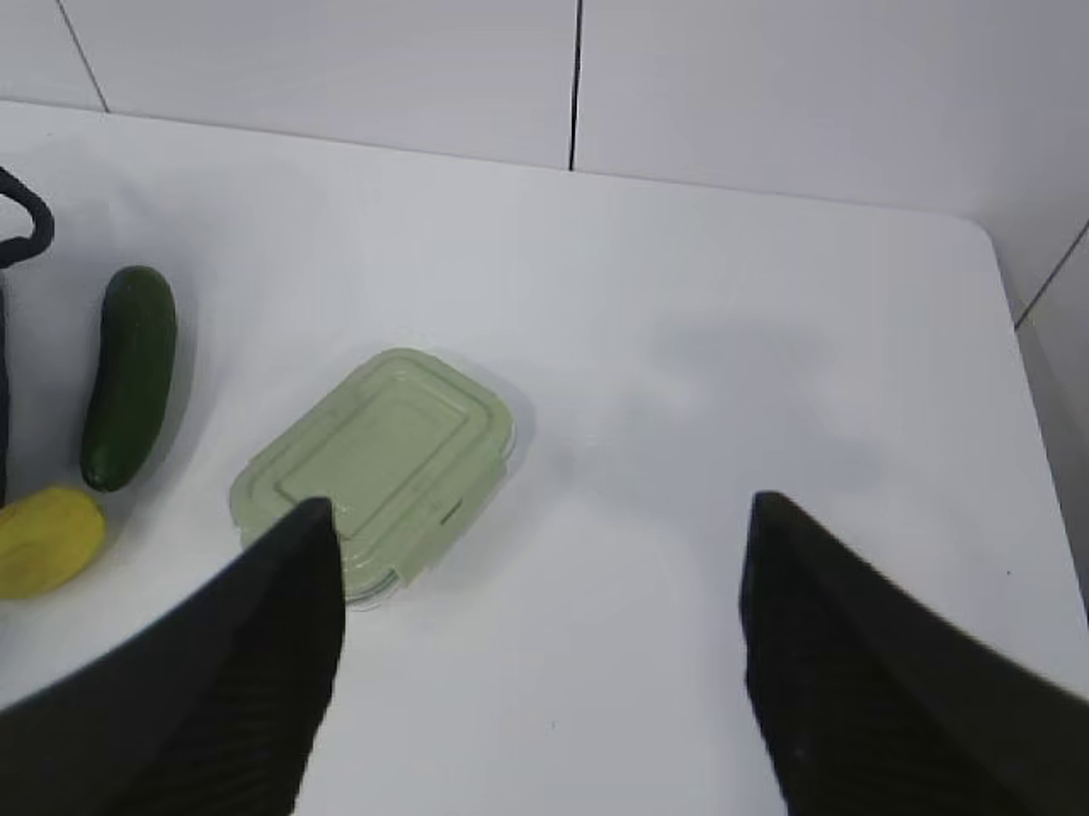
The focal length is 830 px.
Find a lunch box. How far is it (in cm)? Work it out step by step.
Location: (378, 464)
Endpoints: (316, 405), (443, 552)
Size in pixels = sqrt((443 - 316)^2 + (552 - 405)^2) = 194 px
True size ≈ 10.7 cm
Depth = focal length * true size / size in pixels = 830 * 10.7 / 194 = 45.8 cm
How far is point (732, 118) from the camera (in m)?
0.611
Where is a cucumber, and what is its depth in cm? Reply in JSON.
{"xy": [128, 376], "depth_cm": 49.3}
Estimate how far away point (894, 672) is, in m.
0.076
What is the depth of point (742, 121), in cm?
61.1
